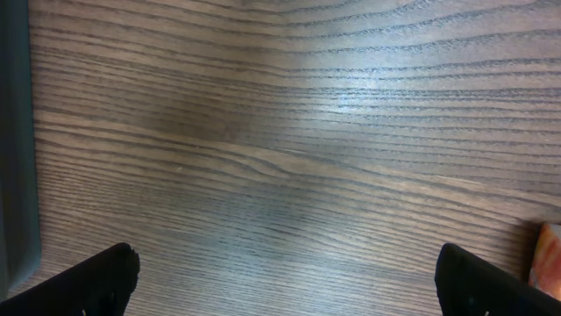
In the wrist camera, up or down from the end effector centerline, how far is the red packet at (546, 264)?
Down: 7.5 cm.

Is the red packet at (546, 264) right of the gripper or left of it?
Right.

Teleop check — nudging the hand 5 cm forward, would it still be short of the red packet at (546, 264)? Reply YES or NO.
YES.

